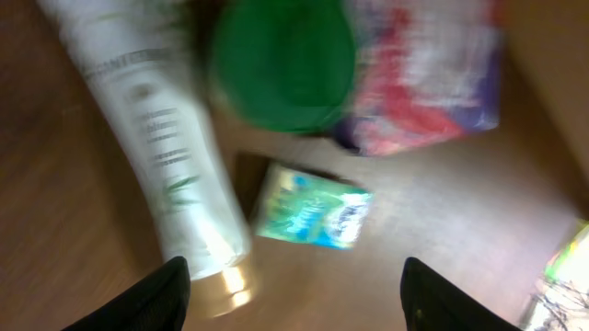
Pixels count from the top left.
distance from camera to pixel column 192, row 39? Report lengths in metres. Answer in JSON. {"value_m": 0.18}
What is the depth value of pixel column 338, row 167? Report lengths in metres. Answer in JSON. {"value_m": 0.24}
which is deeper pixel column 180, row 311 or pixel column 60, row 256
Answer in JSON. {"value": "pixel column 60, row 256"}
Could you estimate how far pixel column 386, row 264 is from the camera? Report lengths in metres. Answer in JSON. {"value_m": 0.28}
